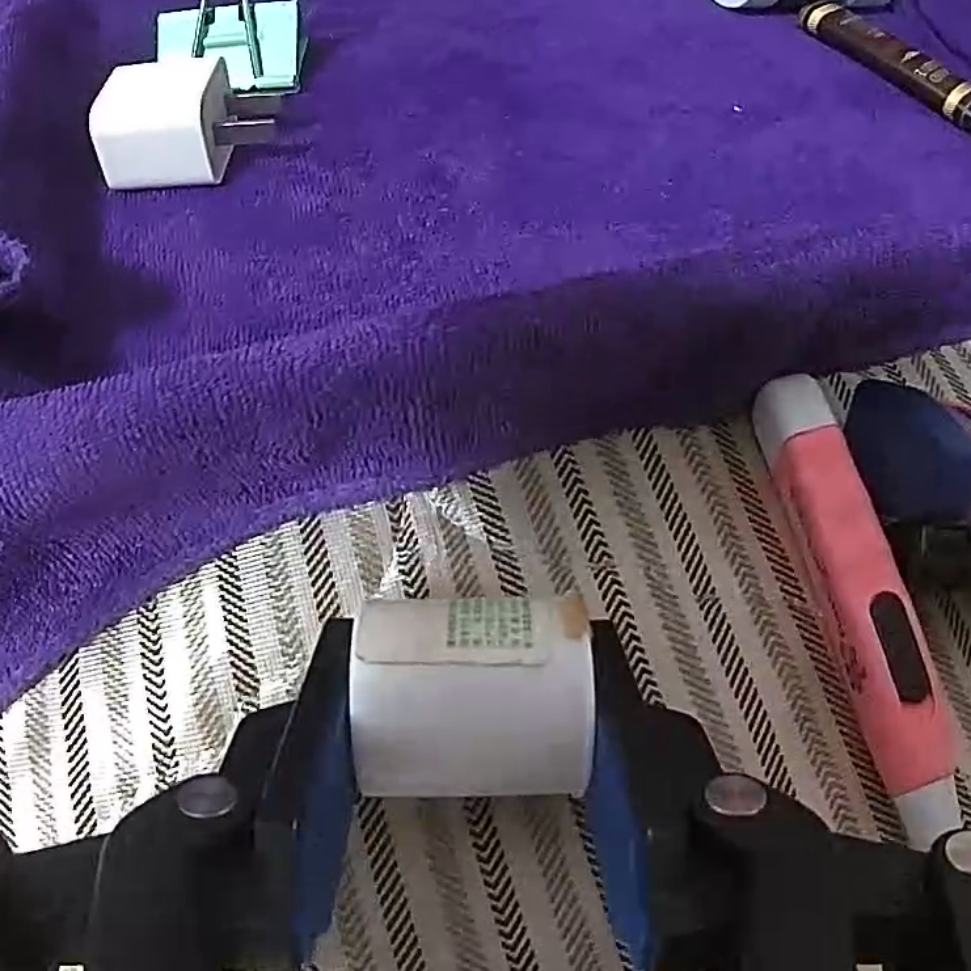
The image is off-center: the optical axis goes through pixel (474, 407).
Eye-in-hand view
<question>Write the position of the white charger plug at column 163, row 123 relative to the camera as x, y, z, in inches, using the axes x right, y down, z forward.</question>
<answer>(-2.7, -2.8, 6.4)</answer>
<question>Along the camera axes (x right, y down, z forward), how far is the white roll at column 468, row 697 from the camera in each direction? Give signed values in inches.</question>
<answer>(0.0, 1.3, 3.8)</answer>
